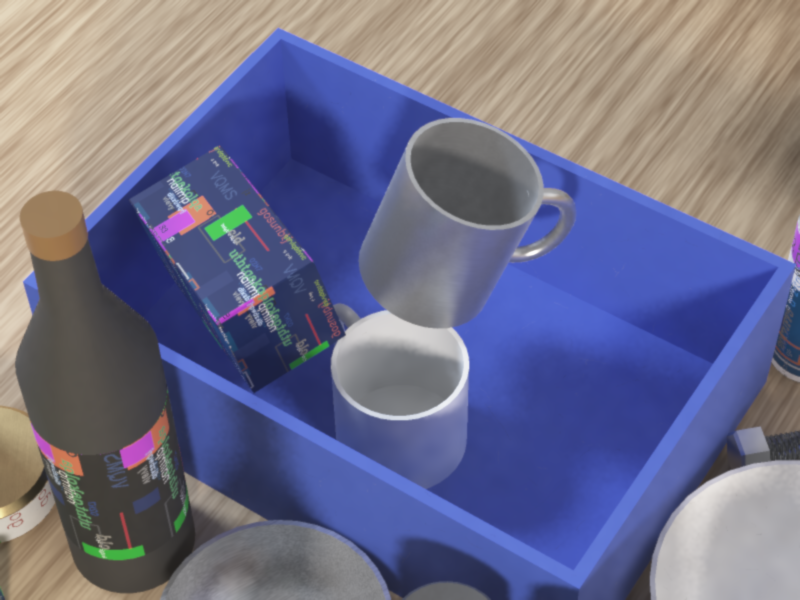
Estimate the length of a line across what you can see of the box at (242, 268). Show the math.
True span ~ 14.3 cm
Edge pixels: (174, 172), (306, 359)
Span in pixels = sqrt((306 - 174)**2 + (359 - 172)**2) = 229 px
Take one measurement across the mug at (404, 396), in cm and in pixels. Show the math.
True span ~ 8.0 cm
Edge pixels: (333, 394), (467, 398)
Span in pixels = sqrt((467 - 333)**2 + (398 - 394)**2) = 134 px
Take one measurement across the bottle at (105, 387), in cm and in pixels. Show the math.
True span ~ 7.4 cm
Edge pixels: (27, 412), (163, 370)
Span in pixels = sqrt((163 - 27)**2 + (412 - 370)**2) = 142 px
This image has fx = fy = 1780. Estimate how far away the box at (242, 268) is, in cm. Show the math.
Distance = focal length * true span / span in pixels = 1780 * 14.3 / 229 = 111.2 cm
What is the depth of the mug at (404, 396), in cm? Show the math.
Distance = focal length * true span / span in pixels = 1780 * 8.0 / 134 = 106.3 cm
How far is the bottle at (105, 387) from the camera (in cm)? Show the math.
Distance = focal length * true span / span in pixels = 1780 * 7.4 / 142 = 92.8 cm
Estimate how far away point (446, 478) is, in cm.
110.5
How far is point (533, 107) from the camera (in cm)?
130.8
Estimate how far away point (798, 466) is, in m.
1.065
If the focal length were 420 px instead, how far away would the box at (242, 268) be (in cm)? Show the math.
Distance = focal length * true span / span in pixels = 420 * 14.3 / 229 = 26.2 cm
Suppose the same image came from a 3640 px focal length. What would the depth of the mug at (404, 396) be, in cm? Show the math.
Distance = focal length * true span / span in pixels = 3640 * 8.0 / 134 = 217.3 cm
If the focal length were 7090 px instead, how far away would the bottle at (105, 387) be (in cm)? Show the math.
Distance = focal length * true span / span in pixels = 7090 * 7.4 / 142 = 369.5 cm
